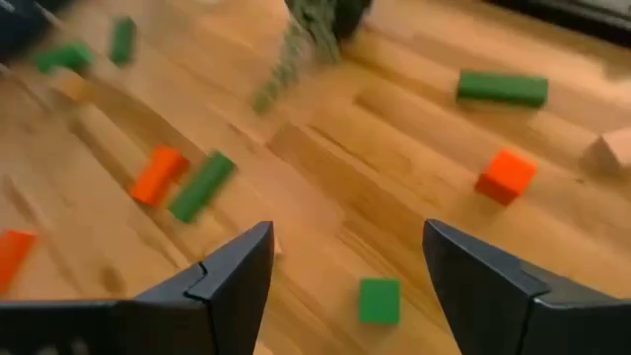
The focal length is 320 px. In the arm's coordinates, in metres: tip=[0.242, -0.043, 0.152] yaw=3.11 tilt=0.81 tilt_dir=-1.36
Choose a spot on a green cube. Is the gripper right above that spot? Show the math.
Green cube: pixel (380, 290)
Spot straight below the gripper: (383, 281)
Gap right in the picture ≈ -0.003 m
Gap up in the picture ≈ -0.007 m
Picture right, in the arm's axes = (cos(yaw), sin(yaw)) = (cos(3.11), sin(3.11)) = (-1.000, 0.032)
Picture up, in the arm's axes = (-sin(yaw), cos(yaw)) = (-0.032, -1.000)
Move = gap right × picture right + gap up × picture up = -0.003 × (-1.000, 0.032) + (-0.007) × (-0.032, -1.000) = (0.003, 0.007) m
Target = tip + move = (0.242, -0.043) + (0.003, 0.007) = (0.245, -0.036) m
Length of the move = √(0.003² + 0.007²) = 0.008 m
Lined up (within 0.02 m)? 0.008 < 0.02, so yes
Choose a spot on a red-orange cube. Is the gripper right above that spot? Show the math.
Red-orange cube: pixel (505, 178)
Spot straight below the gripper: (383, 281)
Gap right in the picture ≈ 0.101 m
Gap up in the picture ≈ 0.072 m
Picture right, in the arm's axes = (cos(yaw), sin(yaw)) = (cos(3.11), sin(3.11)) = (-1.000, 0.032)
Picture up, in the arm's axes = (-sin(yaw), cos(yaw)) = (-0.032, -1.000)
Move = gap right × picture right + gap up × picture up = 0.101 × (-1.000, 0.032) + 0.072 × (-0.032, -1.000) = (-0.103, -0.069) m
Target = tip + move = (0.242, -0.043) + (-0.103, -0.069) = (0.139, -0.112) m
Length of the move = √((-0.103)² + (-0.069)²) = 0.124 m
Lined up (within 0.02 m)? 0.124 ≥ 0.02, so no
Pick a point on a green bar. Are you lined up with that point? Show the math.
Green bar: pixel (213, 173)
Spot straight below the gripper: (383, 281)
Gap right in the picture ≈ -0.162 m
Gap up in the picture ≈ 0.108 m
Picture right, in the arm's axes = (cos(yaw), sin(yaw)) = (cos(3.11), sin(3.11)) = (-1.000, 0.032)
Picture up, in the arm's axes = (-sin(yaw), cos(yaw)) = (-0.032, -1.000)
Move = gap right × picture right + gap up × picture up = -0.162 × (-1.000, 0.032) + 0.108 × (-0.032, -1.000) = (0.159, -0.113) m
Target = tip + move = (0.242, -0.043) + (0.159, -0.113) = (0.401, -0.156) m
Length of the move = √(0.159² + (-0.113)²) = 0.195 m
Lined up (within 0.02 m)? 0.195 ≥ 0.02, so no
